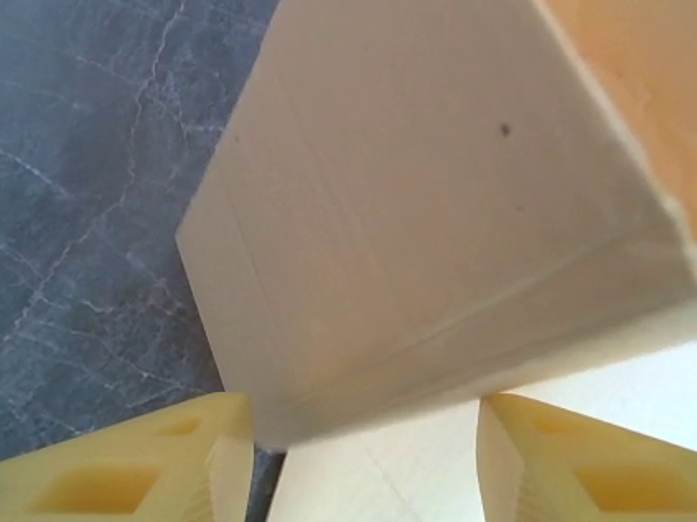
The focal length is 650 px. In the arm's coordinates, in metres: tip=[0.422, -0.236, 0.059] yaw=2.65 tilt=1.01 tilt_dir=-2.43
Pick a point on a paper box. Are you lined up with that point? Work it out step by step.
Paper box: at (447, 167)
Where the gripper would land if lowered straight down: (364, 422)
Error right in the image ≈ -0.012 m, ignoring height (the point only appears right of the landing spot because of the viewpoint)
Error up in the image ≈ 0.020 m
Image right, in the arm's axes = (cos(yaw), sin(yaw)) = (cos(2.65), sin(2.65)) = (-0.882, 0.472)
Image up, in the arm's axes = (-sin(yaw), cos(yaw)) = (-0.472, -0.882)
Move = error right · image right + error up · image up = -0.012 · (-0.882, 0.472) + 0.020 · (-0.472, -0.882) = (0.001, -0.023) m
New position = tip + move = (0.422, -0.236) + (0.001, -0.023) = (0.423, -0.259) m
Length of the move = √(0.001² + (-0.023)²) = 0.023 m
Lined up (within 0.02 m)? 0.023 ≥ 0.02, so no
